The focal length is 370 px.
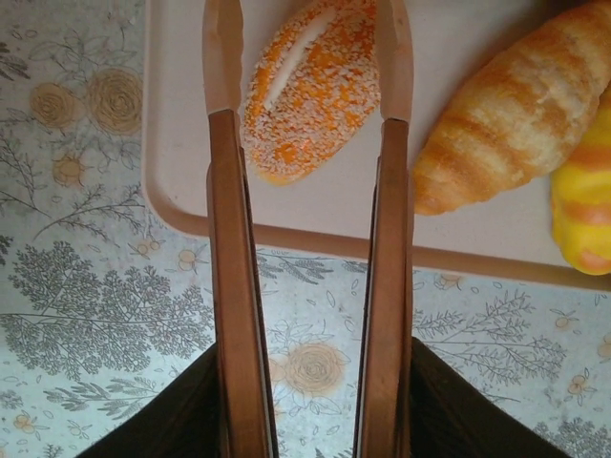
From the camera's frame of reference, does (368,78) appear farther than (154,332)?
No

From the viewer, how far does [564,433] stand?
0.28m

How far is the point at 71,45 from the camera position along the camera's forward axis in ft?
0.71

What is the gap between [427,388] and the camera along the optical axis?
0.07 meters

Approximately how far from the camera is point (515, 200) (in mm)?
234

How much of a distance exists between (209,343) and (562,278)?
0.806 feet

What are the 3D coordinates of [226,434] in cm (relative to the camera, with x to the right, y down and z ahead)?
(-1.5, 3.9, 7.1)

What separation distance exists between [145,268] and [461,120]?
0.22 m

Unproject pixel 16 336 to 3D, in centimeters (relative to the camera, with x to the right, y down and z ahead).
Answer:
(-21.1, 7.5, 26.7)

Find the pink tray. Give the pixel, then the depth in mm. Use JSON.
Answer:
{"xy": [181, 125], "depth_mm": 224}

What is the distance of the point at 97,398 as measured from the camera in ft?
0.92

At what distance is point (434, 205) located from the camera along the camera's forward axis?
0.21 metres

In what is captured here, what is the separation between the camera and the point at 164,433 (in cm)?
5.5

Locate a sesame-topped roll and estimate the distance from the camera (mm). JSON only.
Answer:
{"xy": [310, 86], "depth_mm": 172}

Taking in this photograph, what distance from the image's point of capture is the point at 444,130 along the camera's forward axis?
203 mm

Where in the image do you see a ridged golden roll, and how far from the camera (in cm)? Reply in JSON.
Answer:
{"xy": [506, 125], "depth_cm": 18.3}

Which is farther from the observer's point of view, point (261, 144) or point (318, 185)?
point (318, 185)

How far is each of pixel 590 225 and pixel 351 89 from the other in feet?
0.51

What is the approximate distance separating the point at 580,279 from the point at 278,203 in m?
0.21

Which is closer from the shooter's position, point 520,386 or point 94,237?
point 94,237
